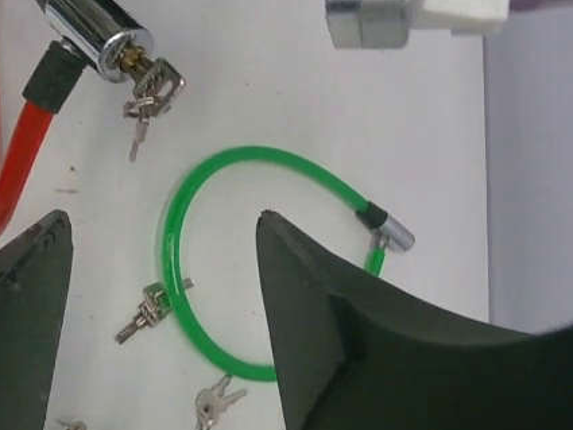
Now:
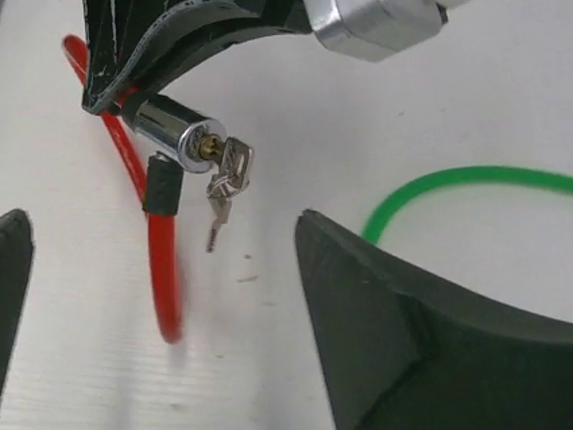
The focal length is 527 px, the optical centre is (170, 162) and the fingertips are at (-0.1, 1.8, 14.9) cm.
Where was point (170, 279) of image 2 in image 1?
[22, 179]
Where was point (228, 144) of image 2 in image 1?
[157, 65]
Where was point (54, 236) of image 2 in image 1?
out of view
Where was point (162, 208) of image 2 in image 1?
[47, 101]
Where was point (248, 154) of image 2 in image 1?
[178, 83]
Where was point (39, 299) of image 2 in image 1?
out of view
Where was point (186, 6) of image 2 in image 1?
out of view
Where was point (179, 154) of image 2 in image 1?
[101, 55]
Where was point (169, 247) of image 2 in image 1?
[35, 145]
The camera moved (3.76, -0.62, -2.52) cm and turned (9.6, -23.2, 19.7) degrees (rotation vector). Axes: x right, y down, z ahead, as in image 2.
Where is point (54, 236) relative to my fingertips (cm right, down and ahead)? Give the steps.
Same point in image 1: out of view, so can't triangulate
Depth by eye ≈ 39.4 cm
Right of the camera = (x - centre x) × depth / focal length = (54 - 170) × 39.4 / 527 = -8.7 cm
Down from the camera = (y - centre y) × depth / focal length = (236 - 162) × 39.4 / 527 = 5.5 cm
From the fingertips = (right, down, depth) - fingertips = (-8.7, 5.5, 39.4) - (-0.1, 1.8, 14.9) = (-8.6, 3.7, 24.5) cm
Between the fingers? no
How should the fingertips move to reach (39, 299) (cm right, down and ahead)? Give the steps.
Same point in image 1: out of view, so can't triangulate
Depth by eye ≈ 37.3 cm
Right of the camera = (x - centre x) × depth / focal length = (39 - 170) × 37.3 / 527 = -9.3 cm
Down from the camera = (y - centre y) × depth / focal length = (299 - 162) × 37.3 / 527 = 9.7 cm
From the fingertips = (right, down, depth) - fingertips = (-9.3, 9.7, 37.3) - (-0.1, 1.8, 14.9) = (-9.2, 7.9, 22.4) cm
Between the fingers? no
